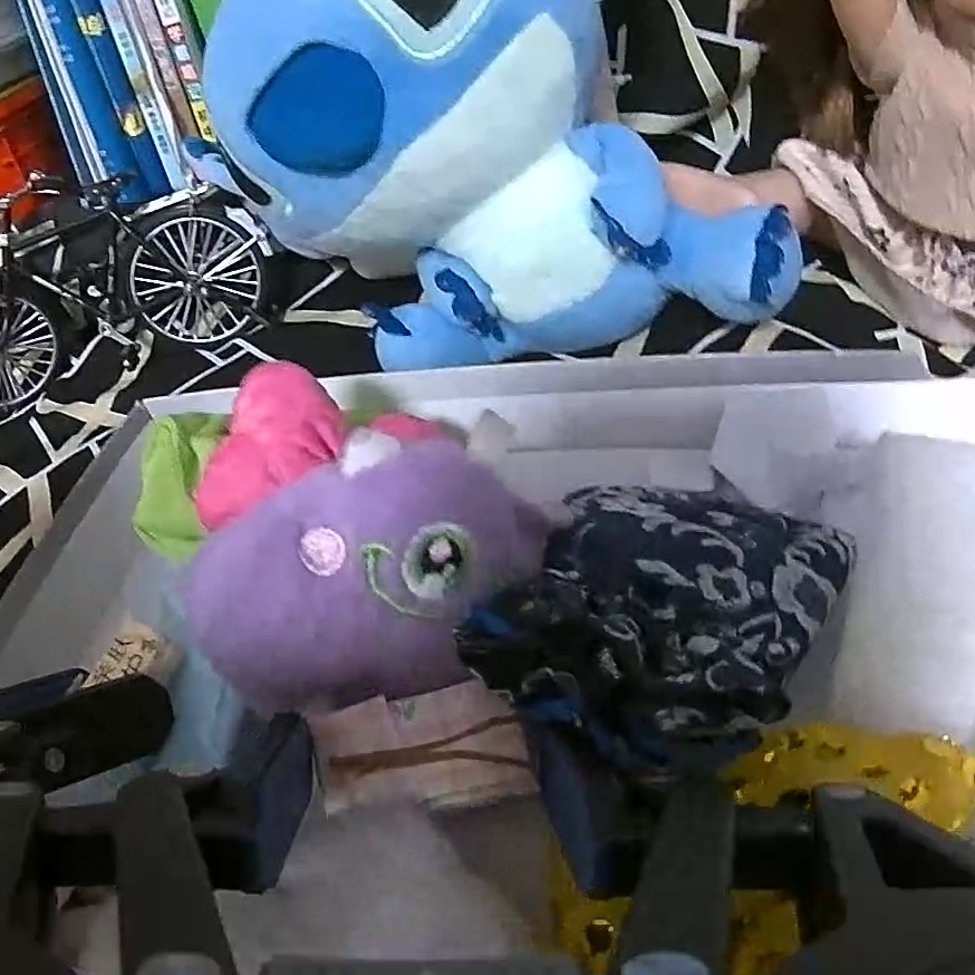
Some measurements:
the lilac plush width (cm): 6.6
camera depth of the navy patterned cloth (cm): 13.8
